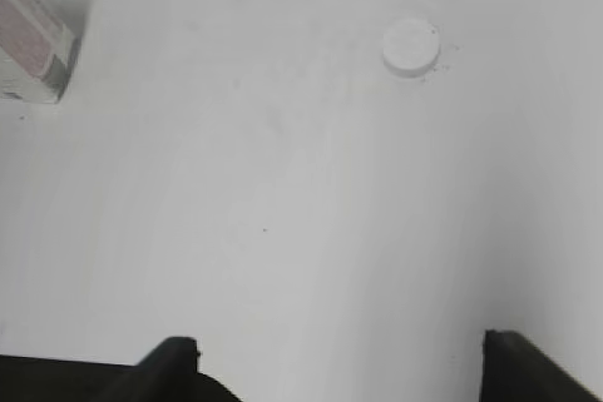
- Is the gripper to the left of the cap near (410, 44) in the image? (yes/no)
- yes
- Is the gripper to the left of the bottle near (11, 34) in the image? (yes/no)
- no
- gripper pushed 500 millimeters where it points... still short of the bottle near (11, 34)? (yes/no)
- no
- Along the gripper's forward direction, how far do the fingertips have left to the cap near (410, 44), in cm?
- 34.1 centimeters more.
